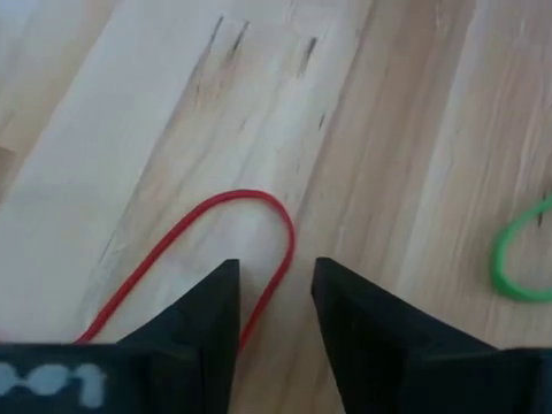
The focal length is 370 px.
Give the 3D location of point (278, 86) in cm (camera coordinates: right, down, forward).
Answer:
(0.1, -3.6, 11.3)

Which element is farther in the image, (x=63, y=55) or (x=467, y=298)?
(x=63, y=55)

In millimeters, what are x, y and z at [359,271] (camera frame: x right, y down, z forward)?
(21, 17, 98)

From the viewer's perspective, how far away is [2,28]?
123 millimetres

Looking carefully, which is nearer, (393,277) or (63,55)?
(393,277)

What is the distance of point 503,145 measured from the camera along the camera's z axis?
10.6cm

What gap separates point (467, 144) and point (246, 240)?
6.6 centimetres

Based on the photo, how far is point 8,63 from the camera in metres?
0.118

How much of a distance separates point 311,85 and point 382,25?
3.0cm

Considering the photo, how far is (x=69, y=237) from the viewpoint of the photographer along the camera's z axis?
0.101m

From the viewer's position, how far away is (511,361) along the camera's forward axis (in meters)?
0.041

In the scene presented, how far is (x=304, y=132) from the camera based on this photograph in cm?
10.9

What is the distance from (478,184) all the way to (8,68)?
5.90 inches

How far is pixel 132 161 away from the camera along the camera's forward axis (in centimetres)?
10.6

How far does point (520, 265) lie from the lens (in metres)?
0.097

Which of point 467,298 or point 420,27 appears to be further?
point 420,27

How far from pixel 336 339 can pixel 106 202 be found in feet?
0.236
